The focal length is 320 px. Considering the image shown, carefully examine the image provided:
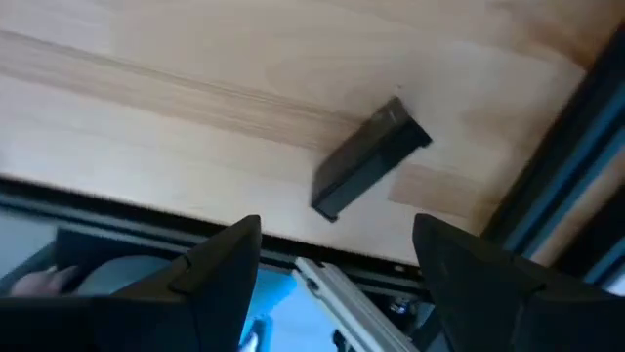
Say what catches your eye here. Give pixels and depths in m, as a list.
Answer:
- small dark block (371, 159): 0.139 m

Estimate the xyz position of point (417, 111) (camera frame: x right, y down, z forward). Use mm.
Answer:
(54, -32, 161)

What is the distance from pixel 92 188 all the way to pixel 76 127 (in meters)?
0.04

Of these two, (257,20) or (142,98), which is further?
(142,98)

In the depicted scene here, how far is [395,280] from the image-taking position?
0.21m

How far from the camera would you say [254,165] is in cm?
18.5

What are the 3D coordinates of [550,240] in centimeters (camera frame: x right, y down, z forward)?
(13.9, 3.7, 18.2)

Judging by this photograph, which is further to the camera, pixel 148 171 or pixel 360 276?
pixel 360 276

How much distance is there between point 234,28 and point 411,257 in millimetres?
174

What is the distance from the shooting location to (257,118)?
170 millimetres

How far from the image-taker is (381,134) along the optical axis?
146mm

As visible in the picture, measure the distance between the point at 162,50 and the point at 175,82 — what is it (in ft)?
0.05

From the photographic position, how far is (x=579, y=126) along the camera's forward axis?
0.473ft

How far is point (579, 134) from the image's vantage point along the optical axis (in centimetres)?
14.4

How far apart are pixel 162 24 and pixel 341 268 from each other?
0.575 ft

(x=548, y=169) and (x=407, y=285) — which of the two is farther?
(x=407, y=285)

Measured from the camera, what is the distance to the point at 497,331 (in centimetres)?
6.6

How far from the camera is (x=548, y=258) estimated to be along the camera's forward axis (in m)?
0.19
